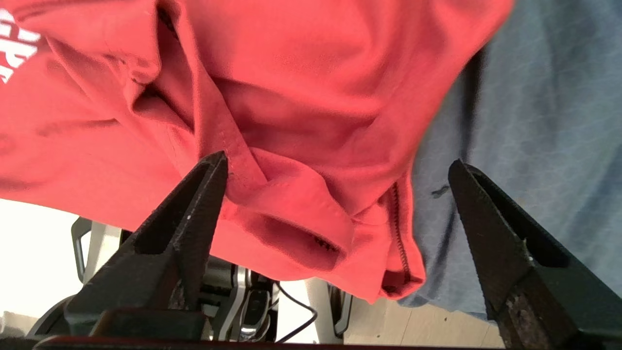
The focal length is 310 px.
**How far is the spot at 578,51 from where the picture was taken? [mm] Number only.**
121

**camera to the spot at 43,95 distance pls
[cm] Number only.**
14.8

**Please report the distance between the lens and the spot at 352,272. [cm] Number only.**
17.2

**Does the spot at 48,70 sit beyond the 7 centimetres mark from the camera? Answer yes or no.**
Yes.

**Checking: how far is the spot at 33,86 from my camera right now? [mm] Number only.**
147

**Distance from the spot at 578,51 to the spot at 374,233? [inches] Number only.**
4.5

